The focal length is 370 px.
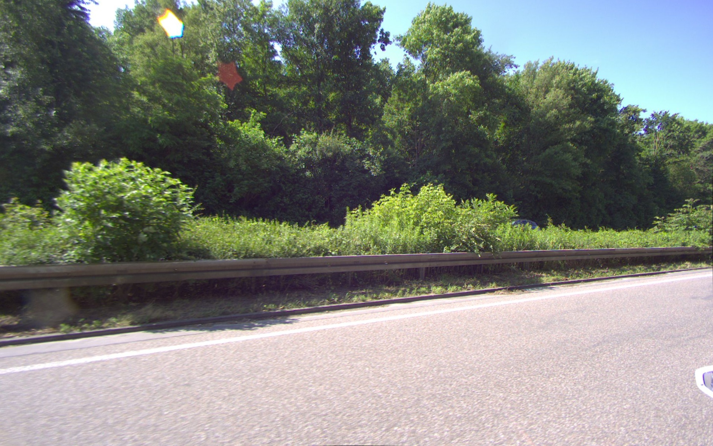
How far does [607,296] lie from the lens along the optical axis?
787 centimetres

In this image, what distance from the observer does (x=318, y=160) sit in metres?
24.5

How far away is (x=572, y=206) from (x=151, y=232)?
44467 mm

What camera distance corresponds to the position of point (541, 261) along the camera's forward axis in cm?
1114

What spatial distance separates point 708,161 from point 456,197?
56754mm

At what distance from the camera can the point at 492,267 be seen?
10.3 m

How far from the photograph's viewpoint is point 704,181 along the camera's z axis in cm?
5967

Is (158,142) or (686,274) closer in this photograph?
(686,274)

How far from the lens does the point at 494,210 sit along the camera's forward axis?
1153cm

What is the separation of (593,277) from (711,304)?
350 cm

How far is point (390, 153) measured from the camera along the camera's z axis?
2948cm

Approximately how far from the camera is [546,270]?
10.6 meters

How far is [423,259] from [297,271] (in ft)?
9.96

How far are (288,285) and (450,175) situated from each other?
27.2 meters

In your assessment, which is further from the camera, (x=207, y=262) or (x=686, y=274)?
(x=686, y=274)

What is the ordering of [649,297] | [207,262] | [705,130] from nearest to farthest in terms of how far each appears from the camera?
[207,262] → [649,297] → [705,130]

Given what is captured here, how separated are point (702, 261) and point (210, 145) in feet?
88.1

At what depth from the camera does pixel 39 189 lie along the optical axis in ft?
57.0

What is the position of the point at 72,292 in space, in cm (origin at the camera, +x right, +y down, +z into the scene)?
(-401, 89, 511)

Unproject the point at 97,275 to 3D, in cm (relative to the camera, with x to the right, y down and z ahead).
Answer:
(-369, 67, 516)

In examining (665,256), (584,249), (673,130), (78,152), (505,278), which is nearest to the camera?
(505,278)

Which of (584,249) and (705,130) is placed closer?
(584,249)

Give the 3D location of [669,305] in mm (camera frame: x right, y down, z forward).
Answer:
(6047, 1499, 7126)
